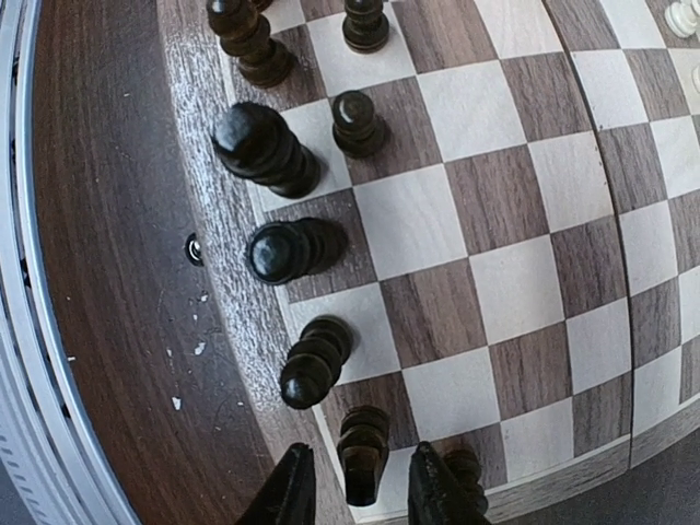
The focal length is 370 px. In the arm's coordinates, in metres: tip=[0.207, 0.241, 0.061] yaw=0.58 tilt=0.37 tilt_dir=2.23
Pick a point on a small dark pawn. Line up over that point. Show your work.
Small dark pawn: pixel (365, 24)
Where the gripper would land: (361, 458)
Gap right in the image ≈ 0.004 m
Gap up in the image ≈ 0.123 m
Image right, in the arm's axes = (cos(yaw), sin(yaw)) = (cos(0.58), sin(0.58)) = (0.836, 0.548)
Image up, in the arm's axes = (-sin(yaw), cos(yaw)) = (-0.548, 0.836)
Move = gap right * image right + gap up * image up = 0.004 * (0.836, 0.548) + 0.123 * (-0.548, 0.836) = (-0.064, 0.105) m
Goal = tip + move = (0.207, 0.241) + (-0.064, 0.105) = (0.143, 0.346) m
Length of the move = sqrt((-0.064)^2 + 0.105^2) = 0.123 m
Lined up to begin with (within 0.02 m)? 0.123 >= 0.02, so no
